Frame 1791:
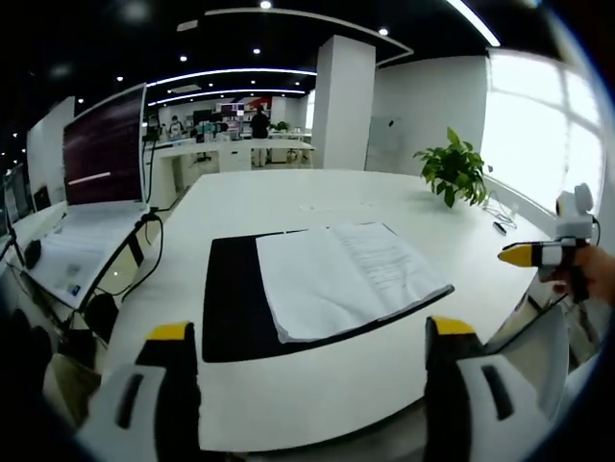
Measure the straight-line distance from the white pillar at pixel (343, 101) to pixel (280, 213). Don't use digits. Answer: two thousand six hundred forty-five millimetres
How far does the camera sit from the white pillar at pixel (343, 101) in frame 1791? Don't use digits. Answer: two thousand four hundred sixty-five millimetres
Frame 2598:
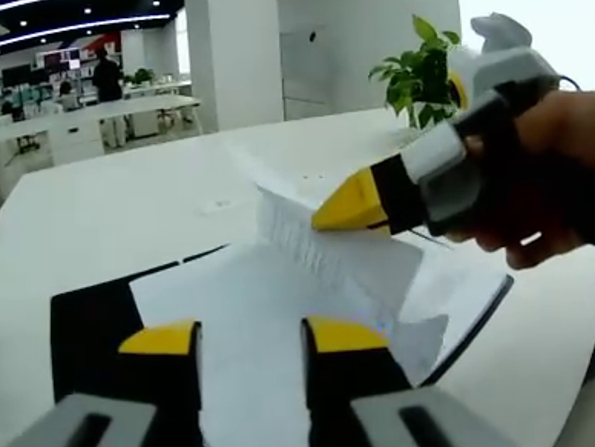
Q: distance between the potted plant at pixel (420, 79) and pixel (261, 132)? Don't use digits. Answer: five hundred seventy-four millimetres
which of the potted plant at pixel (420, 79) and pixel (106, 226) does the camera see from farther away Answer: the potted plant at pixel (420, 79)
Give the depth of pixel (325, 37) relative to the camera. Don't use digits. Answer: three thousand sixty-four millimetres
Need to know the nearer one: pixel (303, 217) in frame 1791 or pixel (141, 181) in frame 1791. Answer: pixel (141, 181) in frame 1791
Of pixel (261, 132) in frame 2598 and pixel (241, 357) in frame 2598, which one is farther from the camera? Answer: pixel (261, 132) in frame 2598
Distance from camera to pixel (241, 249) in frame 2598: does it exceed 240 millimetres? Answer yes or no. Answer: yes
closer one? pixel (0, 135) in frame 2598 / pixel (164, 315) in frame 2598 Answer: pixel (164, 315) in frame 2598
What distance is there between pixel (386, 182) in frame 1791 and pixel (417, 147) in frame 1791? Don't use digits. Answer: two thousand two hundred one millimetres
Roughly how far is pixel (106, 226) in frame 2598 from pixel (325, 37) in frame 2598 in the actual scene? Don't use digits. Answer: three thousand three hundred twenty-five millimetres
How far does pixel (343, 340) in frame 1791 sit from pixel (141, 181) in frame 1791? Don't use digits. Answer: four hundred thirty-seven millimetres
